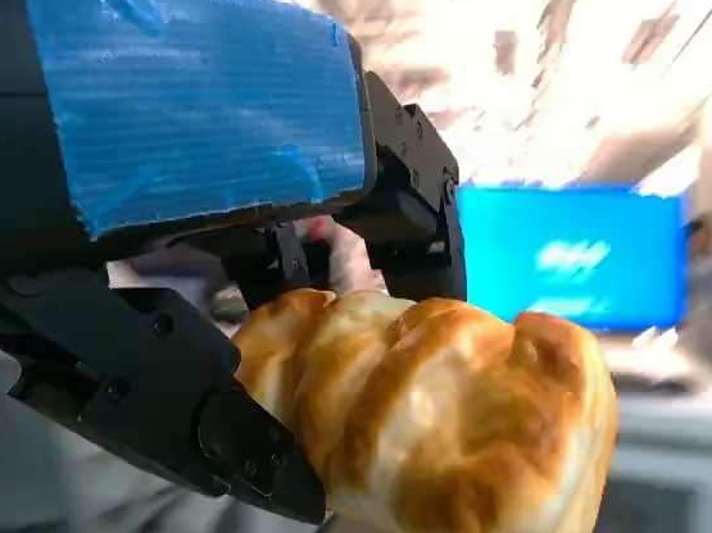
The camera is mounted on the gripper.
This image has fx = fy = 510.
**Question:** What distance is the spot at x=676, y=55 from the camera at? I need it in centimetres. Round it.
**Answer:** Its depth is about 386 cm.

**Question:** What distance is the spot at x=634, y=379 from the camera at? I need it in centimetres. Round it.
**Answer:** Its depth is about 112 cm.

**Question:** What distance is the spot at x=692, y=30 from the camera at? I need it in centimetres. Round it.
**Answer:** Its depth is about 355 cm.

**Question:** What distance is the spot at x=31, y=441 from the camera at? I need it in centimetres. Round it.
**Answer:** Its depth is about 96 cm.

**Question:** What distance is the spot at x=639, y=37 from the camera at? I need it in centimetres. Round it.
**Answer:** Its depth is about 367 cm.

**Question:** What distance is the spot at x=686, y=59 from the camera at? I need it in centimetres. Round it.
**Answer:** Its depth is about 389 cm.

